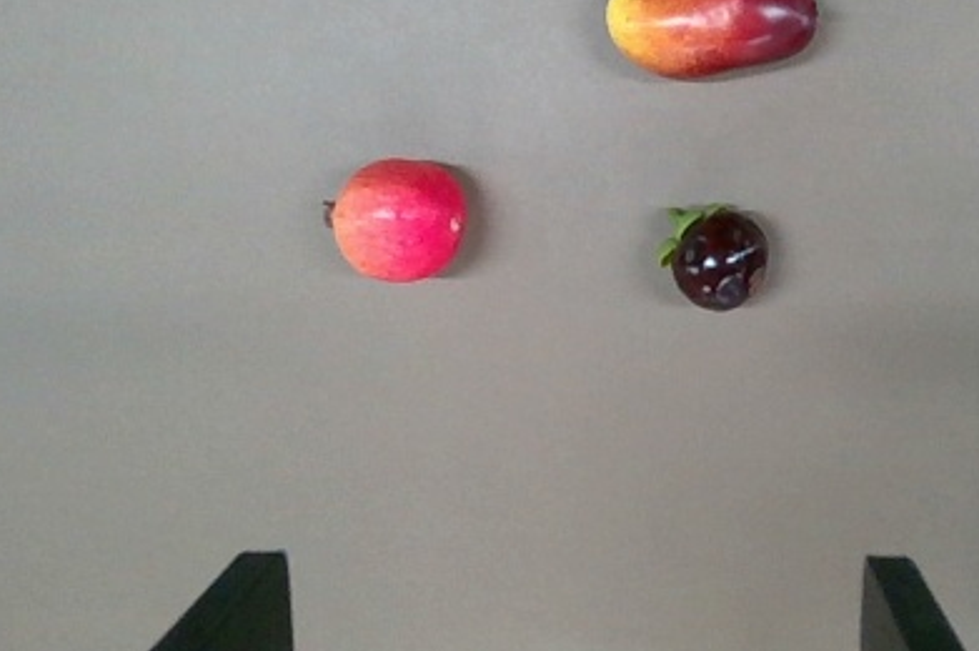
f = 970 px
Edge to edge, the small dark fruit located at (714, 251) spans six centimetres.
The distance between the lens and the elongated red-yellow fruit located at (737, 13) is fifty-five centimetres.
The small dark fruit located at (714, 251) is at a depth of fifty-seven centimetres.
